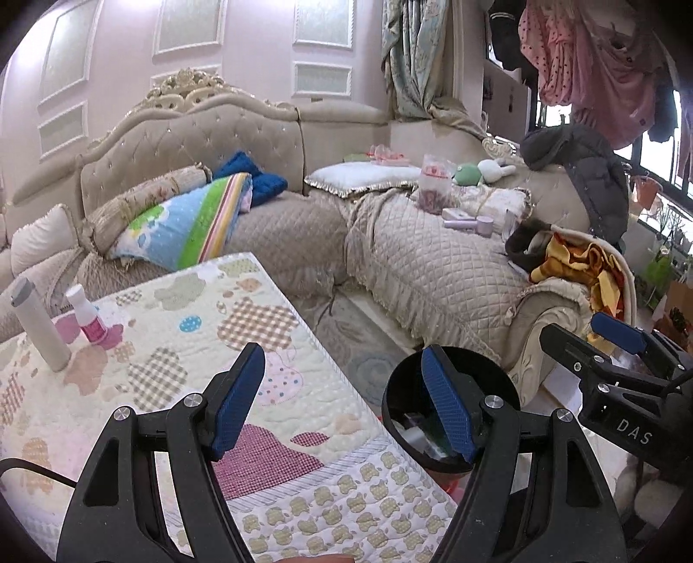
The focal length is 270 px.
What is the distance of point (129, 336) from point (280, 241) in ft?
2.622

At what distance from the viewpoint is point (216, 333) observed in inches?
14.94

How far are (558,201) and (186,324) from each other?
4.568 ft

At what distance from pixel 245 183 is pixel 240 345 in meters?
0.976

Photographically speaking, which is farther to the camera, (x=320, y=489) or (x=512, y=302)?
(x=512, y=302)

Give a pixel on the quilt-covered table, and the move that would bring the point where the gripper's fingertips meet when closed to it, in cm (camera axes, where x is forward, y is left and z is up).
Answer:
(182, 346), offset (21.9, 24.7, -6.2)

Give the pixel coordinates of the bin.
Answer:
(411, 389)

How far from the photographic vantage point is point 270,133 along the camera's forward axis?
1.392 meters

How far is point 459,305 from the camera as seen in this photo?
0.751 metres

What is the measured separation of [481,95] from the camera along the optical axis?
4.628 feet

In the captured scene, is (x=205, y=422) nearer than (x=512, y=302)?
Yes

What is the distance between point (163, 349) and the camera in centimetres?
33.9

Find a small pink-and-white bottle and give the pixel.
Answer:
(89, 313)

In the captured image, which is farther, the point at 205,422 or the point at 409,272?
the point at 409,272

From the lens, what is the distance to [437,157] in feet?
3.436

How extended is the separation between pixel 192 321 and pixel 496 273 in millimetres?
803

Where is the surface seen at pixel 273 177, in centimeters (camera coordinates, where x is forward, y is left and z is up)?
(127.8, 35.8, 54.7)

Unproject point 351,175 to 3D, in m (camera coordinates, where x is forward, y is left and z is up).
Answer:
(1.417, -0.047, 0.607)

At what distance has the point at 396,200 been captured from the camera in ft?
4.168

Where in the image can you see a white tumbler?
(40,325)

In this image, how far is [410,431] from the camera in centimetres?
37.1
